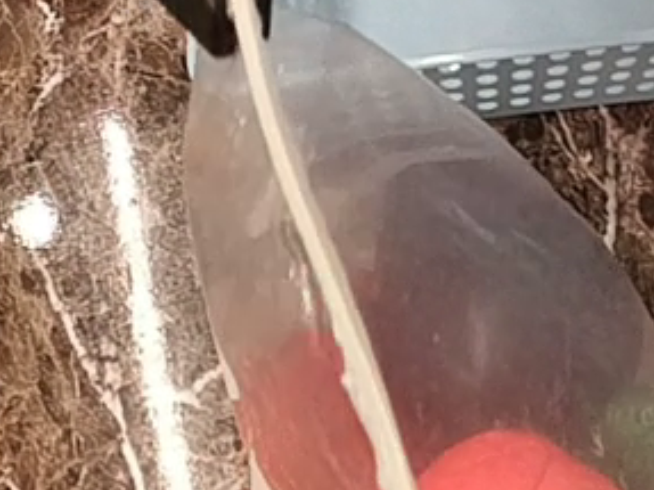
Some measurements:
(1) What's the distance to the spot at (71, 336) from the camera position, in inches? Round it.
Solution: about 15 in
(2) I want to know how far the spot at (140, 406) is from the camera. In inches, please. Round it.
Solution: about 14 in
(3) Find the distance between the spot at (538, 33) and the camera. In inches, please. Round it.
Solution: about 14 in
